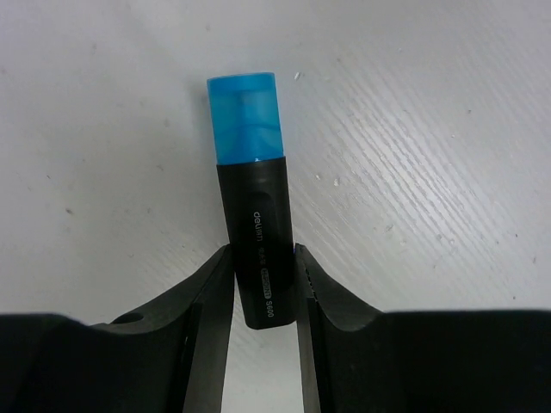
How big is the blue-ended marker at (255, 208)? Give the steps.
Real size ≈ 10.0 cm
Opposite edges: (241, 75), (269, 327)
Size in the image = √((269 − 241)² + (327 − 75)²) = 254 px
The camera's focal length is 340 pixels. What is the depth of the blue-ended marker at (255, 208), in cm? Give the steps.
Distance = focal length × real size ÷ size in the image = 340 × 10.0 ÷ 254 = 13.4 cm
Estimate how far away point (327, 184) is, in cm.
16.0
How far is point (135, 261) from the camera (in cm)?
16.6
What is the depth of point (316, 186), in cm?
16.0
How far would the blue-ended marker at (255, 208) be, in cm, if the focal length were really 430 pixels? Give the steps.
Distance = focal length × real size ÷ size in the image = 430 × 10.0 ÷ 254 = 16.9 cm
